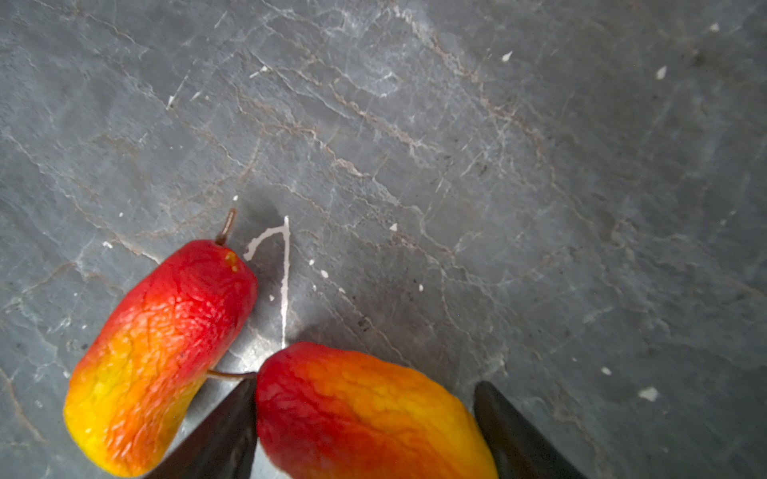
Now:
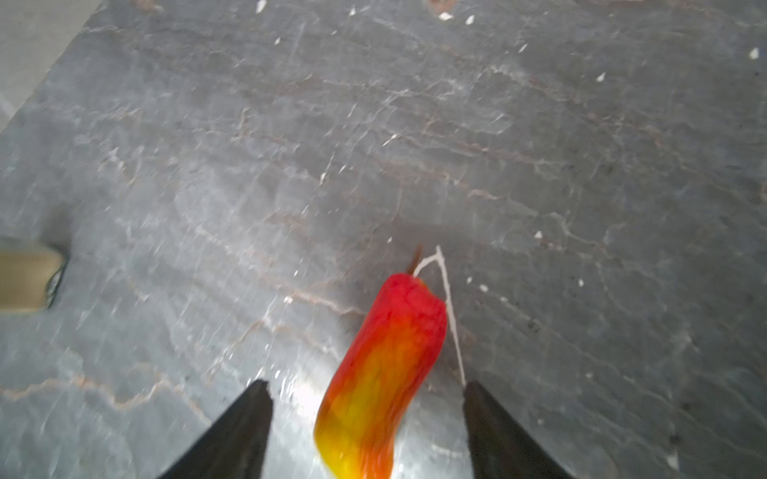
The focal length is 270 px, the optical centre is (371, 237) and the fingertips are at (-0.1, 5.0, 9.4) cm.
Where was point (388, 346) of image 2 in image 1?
[143, 327]
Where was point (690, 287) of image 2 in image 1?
[519, 313]
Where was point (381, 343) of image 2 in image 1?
[139, 321]
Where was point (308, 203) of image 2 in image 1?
[148, 131]
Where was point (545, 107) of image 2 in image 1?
[439, 77]
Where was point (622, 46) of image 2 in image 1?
[539, 23]
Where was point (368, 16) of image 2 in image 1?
out of view
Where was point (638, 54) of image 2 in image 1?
[552, 39]
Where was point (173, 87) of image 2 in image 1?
out of view
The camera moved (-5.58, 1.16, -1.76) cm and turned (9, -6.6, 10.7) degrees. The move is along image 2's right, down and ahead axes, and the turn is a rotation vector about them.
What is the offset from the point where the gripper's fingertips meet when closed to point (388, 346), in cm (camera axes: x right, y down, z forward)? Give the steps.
Match in image 1: (143, 327)
Lens distortion: small
With the camera's turn undone = (143, 327) rotated by (-9, 6.6, -10.7) degrees = (201, 406)
Shift in x = 201 - 388 = -187 px
Pixels from centre = 201 - 371 = -170 px
Depth = (focal length · move right - pixels from centre · move ahead) / shift = (270 · (-5.58) - (-170) · (-1.76)) / (-187) = (-1506.6 - 299.2) / (-187) = -1805.8 / (-187) = 9.7 cm
Right of the camera ≈ 0.6 cm
Down from the camera ≈ 3.7 cm
Offset = (right, down, depth) - fingertips = (0.6, 3.7, 9.7) - (-0.1, 5.0, 9.4) = (0.7, -1.3, 0.3) cm
Between the fingers? maybe
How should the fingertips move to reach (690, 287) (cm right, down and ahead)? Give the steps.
Match in image 1: (519, 313)
Lens distortion: small
With the camera's turn undone = (519, 313) rotated by (-9, 6.6, -10.7) degrees = (590, 333)
Shift in x = 590 - 690 = -100 px
Pixels from centre = 590 - 371 = 219 px
Depth = (focal length · move right - pixels from centre · move ahead) / shift = (270 · (-5.58) - 219 · (-1.76)) / (-100) = (-1506.6 - (-385.44)) / (-100) = -1121.16 / (-100) = 11.2 cm
Right of the camera ≈ 13.3 cm
Down from the camera ≈ 1.9 cm
Offset = (right, down, depth) - fingertips = (13.3, 1.9, 11.2) - (-0.1, 5.0, 9.4) = (13.4, -3.1, 1.8) cm
Between the fingers? no
